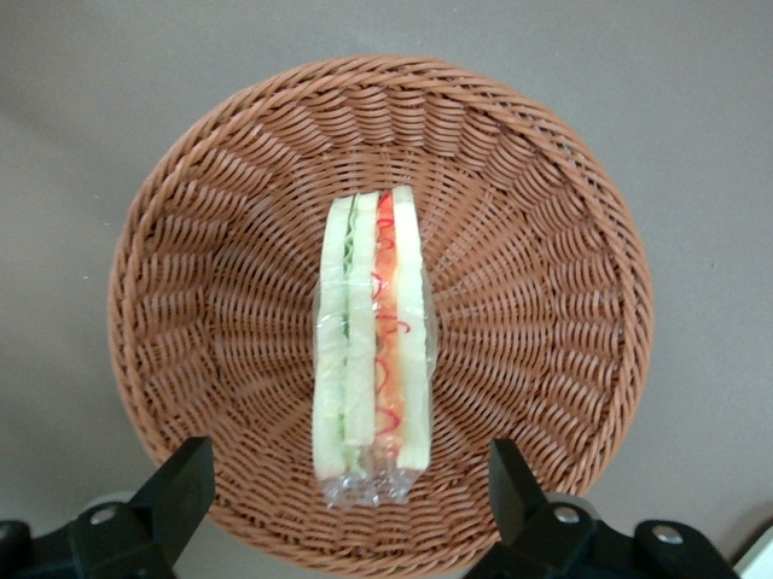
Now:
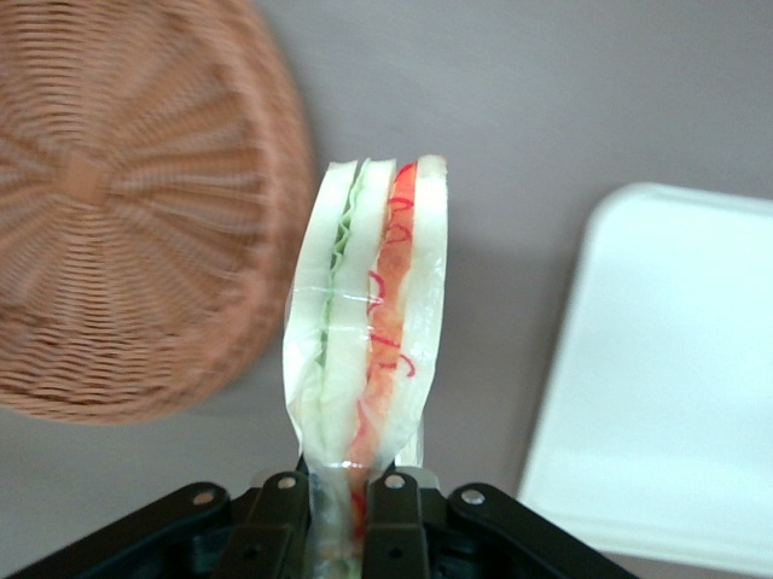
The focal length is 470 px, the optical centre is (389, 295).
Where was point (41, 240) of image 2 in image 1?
[298, 356]
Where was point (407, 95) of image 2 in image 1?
[677, 370]
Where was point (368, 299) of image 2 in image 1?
moved
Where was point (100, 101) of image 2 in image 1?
[431, 271]
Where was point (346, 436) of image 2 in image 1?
moved
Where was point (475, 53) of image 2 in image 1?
[745, 362]
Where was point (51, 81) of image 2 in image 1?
hidden
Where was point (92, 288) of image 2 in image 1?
hidden
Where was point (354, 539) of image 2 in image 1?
moved
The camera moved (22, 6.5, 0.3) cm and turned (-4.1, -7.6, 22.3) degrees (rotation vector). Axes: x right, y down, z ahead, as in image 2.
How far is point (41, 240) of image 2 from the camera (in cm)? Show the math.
Match in image 1: (298, 356)
Lens distortion: small
Without the rotation = (298, 356) rotated by (4.1, 7.6, -22.3) degrees = (383, 340)
Parallax in x = 383 - 41 = 342 px
Pixels from centre = 383 - 389 = -6 px
Depth = (focal length · move right - pixels from centre · move ahead) / parallax = (470 · 22 - (-6) · 0.3) / 342 = (10340 - (-1.8)) / 342 = 10341.8 / 342 = 30.2 cm
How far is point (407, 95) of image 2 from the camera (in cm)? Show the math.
Match in image 1: (677, 370)
Lens distortion: small
Without the rotation = (677, 370) rotated by (4.1, 7.6, -22.3) degrees = (771, 204)
Parallax in x = 771 - 407 = 364 px
Pixels from centre = 771 - 389 = 382 px
Depth = (focal length · move right - pixels from centre · move ahead) / parallax = (470 · 22 - 382 · 0.3) / 364 = (10340 - 114.6) / 364 = 10225.4 / 364 = 28.1 cm
